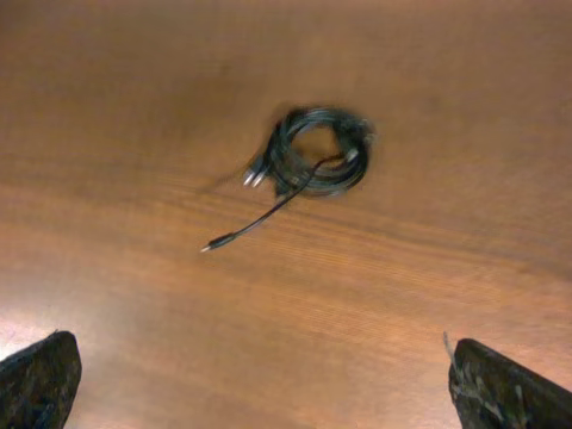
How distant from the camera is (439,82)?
16.26 inches

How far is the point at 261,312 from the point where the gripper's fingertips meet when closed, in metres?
0.31

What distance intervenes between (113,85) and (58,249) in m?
0.22

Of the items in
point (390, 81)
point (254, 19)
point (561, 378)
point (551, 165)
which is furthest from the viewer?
point (254, 19)

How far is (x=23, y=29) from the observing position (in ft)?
1.79

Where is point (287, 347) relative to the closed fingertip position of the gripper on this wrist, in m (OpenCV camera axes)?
(0.006, 0.096, 0.286)

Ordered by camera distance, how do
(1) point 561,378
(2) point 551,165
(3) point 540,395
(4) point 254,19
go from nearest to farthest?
(3) point 540,395, (1) point 561,378, (2) point 551,165, (4) point 254,19

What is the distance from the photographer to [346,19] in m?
0.45

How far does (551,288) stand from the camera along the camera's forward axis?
1.152 feet

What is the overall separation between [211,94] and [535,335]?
1.354ft

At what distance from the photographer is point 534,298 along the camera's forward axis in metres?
0.35

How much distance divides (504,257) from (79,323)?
44.9 cm

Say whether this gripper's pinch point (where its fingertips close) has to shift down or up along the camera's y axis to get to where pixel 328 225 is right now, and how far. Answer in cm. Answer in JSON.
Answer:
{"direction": "up", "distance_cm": 2.3}

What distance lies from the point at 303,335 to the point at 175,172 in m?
0.23

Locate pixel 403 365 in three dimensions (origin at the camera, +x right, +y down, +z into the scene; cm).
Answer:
(10.7, 13.8, 35.9)

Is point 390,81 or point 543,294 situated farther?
point 390,81

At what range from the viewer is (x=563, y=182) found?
36.9 cm

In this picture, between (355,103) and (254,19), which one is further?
(254,19)

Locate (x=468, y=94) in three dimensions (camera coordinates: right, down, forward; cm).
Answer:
(18.8, -12.3, 40.4)

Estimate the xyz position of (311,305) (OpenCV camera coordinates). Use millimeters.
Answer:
(25, 90, 386)

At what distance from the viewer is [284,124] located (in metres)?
0.42

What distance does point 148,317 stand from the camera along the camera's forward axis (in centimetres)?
41.4

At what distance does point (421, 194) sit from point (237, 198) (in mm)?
191

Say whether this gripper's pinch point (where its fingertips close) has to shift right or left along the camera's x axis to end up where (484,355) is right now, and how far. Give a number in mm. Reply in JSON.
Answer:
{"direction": "right", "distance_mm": 47}

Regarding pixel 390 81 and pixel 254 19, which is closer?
pixel 390 81

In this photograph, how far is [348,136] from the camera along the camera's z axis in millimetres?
401

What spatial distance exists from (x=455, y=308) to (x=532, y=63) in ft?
0.85
